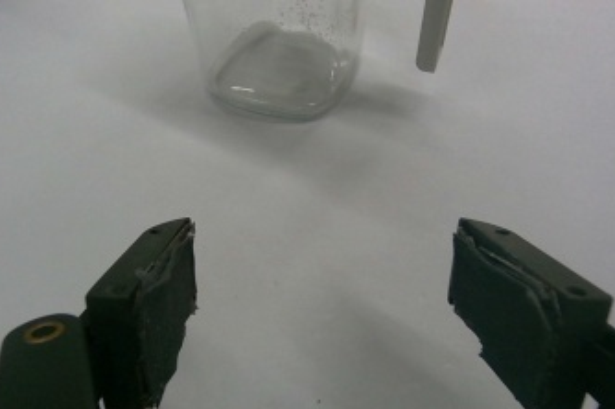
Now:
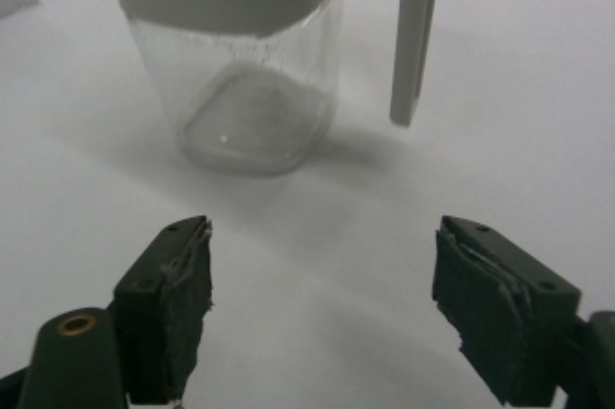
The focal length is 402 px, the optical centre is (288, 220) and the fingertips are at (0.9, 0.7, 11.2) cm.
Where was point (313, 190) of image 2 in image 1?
[337, 139]
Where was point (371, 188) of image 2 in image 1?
[393, 140]
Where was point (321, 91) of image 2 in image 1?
[346, 49]
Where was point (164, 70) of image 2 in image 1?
[201, 23]
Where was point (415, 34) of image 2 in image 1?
out of view
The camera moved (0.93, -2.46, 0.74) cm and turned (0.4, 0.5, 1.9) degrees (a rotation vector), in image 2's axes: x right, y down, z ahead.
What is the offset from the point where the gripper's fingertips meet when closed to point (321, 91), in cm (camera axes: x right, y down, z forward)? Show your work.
In image 1: (346, 49)
Lens distortion: small
Corrected for the turn = (346, 49) rotated by (-0.4, -0.5, -1.9) degrees = (337, 51)
Parallax in y = 51 - 91 = -40 px
Pixels from centre = 51 - 220 = -169 px
Depth = (focal length * move down - pixels from centre * move ahead) / parallax = (402 * (-2.46) - (-169) * 0.74) / (-40) = (-988.92 - (-125.06)) / (-40) = -863.86 / (-40) = 21.6 cm
Right of the camera = (x - centre x) * depth / focal length = (321 - 288) * 21.6 / 402 = 1.8 cm
Down from the camera = (y - centre y) * depth / focal length = (91 - 220) * 21.6 / 402 = -6.9 cm
From the fingertips = (right, down, depth) - fingertips = (1.8, -6.9, 21.6) - (0.9, 0.7, 11.2) = (0.9, -7.6, 10.4) cm
Between the fingers? no
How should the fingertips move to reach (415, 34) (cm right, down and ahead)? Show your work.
In image 1: out of view, so can't triangulate
Depth ≈ 14.6 cm
Right of the camera = (x - centre x) * depth / focal length = (415 - 288) * 14.6 / 402 = 4.6 cm
Down from the camera = (y - centre y) * depth / focal length = (34 - 220) * 14.6 / 402 = -6.8 cm
From the fingertips = (right, down, depth) - fingertips = (4.6, -6.8, 14.6) - (0.9, 0.7, 11.2) = (3.7, -7.5, 3.4) cm
Between the fingers? no
